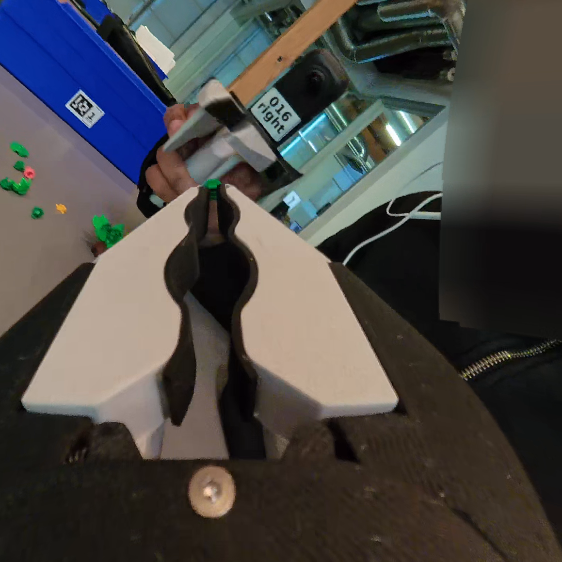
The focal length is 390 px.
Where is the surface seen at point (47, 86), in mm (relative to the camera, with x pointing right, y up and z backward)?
(-292, 244, -418)

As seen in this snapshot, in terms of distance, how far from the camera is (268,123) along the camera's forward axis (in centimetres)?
34.0

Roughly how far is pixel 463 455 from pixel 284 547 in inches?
1.24

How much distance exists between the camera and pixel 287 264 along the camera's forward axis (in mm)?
97

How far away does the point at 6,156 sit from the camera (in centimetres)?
26.9

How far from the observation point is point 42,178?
0.30 metres

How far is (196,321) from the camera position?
15.40 inches

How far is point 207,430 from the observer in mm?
276

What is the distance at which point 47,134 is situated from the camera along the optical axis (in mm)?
372

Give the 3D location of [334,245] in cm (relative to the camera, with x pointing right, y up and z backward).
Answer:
(5.6, 4.6, -45.7)

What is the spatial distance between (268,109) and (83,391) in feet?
1.05

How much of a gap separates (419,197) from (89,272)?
39.6 cm

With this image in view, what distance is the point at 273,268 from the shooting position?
95 mm

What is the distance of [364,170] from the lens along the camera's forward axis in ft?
16.36

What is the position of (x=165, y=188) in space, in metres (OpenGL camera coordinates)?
(-0.093, 0.076, -0.294)
